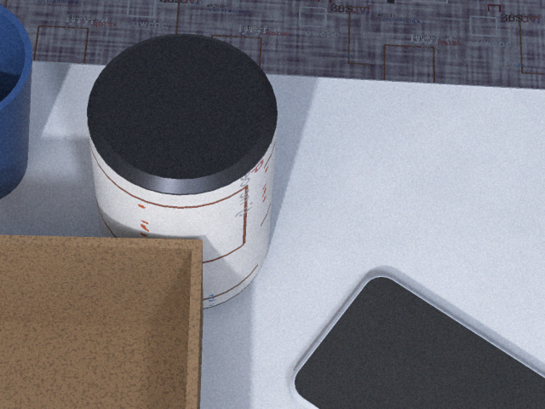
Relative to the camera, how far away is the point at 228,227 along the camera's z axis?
0.62 m

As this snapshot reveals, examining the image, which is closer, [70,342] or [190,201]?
[190,201]

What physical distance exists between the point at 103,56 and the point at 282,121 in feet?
2.67

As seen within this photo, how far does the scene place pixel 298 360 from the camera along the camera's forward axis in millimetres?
674

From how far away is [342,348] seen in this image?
668 millimetres

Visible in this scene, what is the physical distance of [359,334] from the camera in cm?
67.2

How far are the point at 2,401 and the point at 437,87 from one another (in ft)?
0.83

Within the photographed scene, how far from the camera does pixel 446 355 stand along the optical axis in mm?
668

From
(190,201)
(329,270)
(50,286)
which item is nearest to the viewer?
(190,201)

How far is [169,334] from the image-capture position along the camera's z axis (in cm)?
67.4

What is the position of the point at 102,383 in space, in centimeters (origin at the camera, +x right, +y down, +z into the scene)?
(-7.2, 7.6, 66.2)

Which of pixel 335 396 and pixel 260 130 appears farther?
pixel 335 396

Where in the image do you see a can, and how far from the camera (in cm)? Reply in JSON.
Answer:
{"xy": [187, 152], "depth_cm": 59.4}

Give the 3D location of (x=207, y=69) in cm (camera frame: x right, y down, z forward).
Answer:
(-2.5, -5.3, 61.3)

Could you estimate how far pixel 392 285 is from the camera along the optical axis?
68.4 cm

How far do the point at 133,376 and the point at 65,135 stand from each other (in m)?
0.13

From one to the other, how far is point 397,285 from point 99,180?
5.74 inches

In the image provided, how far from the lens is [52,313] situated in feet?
2.19
